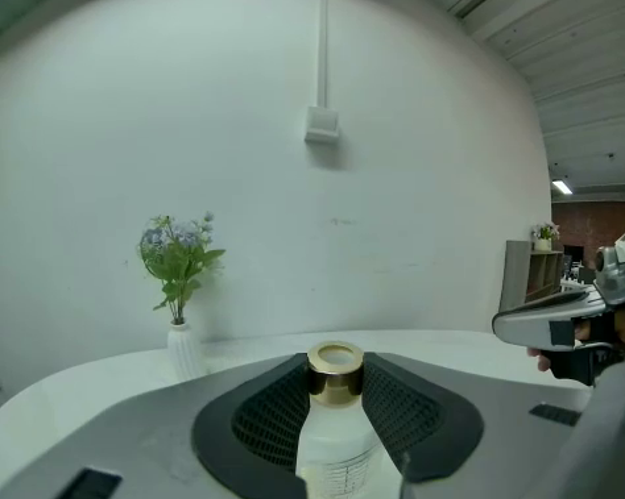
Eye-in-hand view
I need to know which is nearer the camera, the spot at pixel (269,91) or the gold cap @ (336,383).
The gold cap @ (336,383) sits closer.
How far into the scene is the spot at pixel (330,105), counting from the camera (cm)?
It's 50.3 centimeters away.
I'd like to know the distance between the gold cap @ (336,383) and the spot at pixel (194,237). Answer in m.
It's about 0.315 meters.
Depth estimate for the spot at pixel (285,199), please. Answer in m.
The spot at pixel (285,199) sits about 0.495 meters away.
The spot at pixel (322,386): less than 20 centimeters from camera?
Yes.
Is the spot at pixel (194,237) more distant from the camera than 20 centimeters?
Yes.
